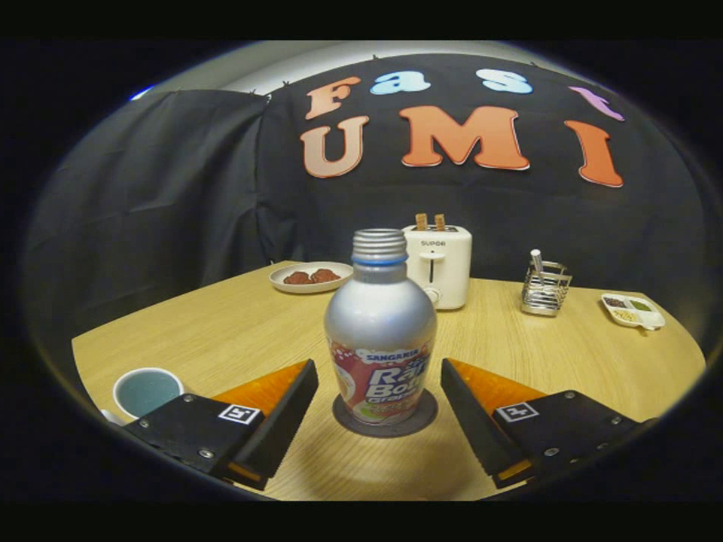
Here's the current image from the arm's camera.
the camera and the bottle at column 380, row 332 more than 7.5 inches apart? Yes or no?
No
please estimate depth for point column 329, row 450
6.0 inches
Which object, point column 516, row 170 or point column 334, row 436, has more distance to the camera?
Point column 516, row 170
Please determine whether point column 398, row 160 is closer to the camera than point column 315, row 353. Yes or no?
No
